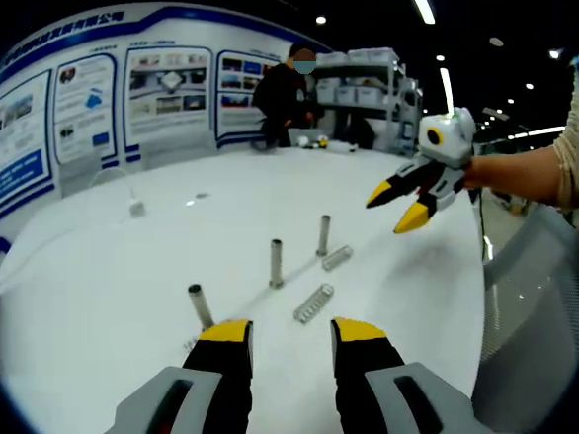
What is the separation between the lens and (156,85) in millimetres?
1416

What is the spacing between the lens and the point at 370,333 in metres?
0.082

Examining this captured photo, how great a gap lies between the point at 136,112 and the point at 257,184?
1.799 m

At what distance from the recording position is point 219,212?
1.332 feet

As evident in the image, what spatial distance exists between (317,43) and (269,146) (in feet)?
10.148

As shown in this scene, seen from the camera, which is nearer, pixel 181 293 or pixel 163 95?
pixel 181 293

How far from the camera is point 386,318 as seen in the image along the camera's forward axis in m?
0.183

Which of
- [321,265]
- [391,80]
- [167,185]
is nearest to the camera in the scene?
[321,265]

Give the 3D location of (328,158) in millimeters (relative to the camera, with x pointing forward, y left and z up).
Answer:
(1037, -200, 300)

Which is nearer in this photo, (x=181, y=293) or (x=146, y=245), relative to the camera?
(x=181, y=293)

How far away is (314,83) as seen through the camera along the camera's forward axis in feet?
9.582

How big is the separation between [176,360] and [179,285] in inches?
3.98

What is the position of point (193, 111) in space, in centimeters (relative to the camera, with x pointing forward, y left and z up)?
(181.8, 99.4, 110.4)

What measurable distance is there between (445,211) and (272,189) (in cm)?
48.8

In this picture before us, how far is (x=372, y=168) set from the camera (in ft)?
2.928

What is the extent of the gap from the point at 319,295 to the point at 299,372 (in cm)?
8.8

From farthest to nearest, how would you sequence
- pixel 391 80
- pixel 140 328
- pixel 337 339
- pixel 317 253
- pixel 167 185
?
pixel 391 80 > pixel 167 185 > pixel 317 253 > pixel 140 328 > pixel 337 339

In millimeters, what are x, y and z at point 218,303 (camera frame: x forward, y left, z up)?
(200, 75, -91)

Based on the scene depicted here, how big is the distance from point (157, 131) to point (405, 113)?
338.7 cm

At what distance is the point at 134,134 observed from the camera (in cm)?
147.1

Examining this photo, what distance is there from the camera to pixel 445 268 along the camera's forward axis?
9.93 inches

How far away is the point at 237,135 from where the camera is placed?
2316 mm
